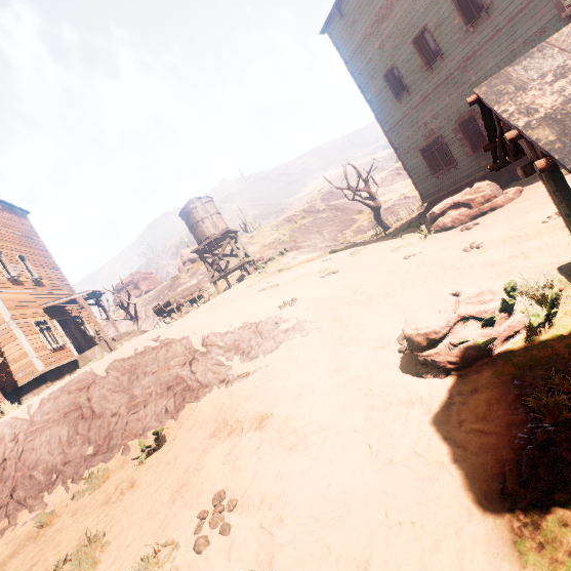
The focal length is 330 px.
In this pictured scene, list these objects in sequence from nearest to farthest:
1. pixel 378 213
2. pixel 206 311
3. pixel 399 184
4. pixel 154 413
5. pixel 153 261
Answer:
pixel 154 413 → pixel 206 311 → pixel 378 213 → pixel 399 184 → pixel 153 261

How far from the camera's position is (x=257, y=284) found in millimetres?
19518

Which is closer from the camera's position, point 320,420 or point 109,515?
point 320,420

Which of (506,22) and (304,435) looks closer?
(304,435)

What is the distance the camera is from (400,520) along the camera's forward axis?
2.43m

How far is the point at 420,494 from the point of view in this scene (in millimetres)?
2556

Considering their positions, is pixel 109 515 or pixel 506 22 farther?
pixel 506 22

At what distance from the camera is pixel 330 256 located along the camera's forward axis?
18027 millimetres

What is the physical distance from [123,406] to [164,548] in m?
5.86

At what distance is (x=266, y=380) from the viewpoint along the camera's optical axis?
744 centimetres

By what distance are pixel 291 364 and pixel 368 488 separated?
180 inches

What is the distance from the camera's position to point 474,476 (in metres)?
2.42

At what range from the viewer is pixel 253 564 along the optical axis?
2.88m

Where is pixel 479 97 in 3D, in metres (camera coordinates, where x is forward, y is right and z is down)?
(1.97, 1.22, -1.18)

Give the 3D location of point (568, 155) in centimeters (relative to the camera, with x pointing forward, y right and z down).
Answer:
(128, 116, -53)

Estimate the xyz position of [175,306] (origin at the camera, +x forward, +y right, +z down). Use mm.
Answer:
(20963, -6848, 1245)

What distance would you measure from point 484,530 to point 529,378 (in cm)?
147

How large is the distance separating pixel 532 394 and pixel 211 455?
455 cm

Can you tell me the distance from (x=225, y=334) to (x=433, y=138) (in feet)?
41.7

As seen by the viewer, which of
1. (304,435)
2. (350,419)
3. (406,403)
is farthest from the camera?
(304,435)

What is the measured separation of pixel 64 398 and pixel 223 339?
15.9 ft

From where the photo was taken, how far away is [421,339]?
12.7 feet

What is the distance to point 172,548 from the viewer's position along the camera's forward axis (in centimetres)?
364
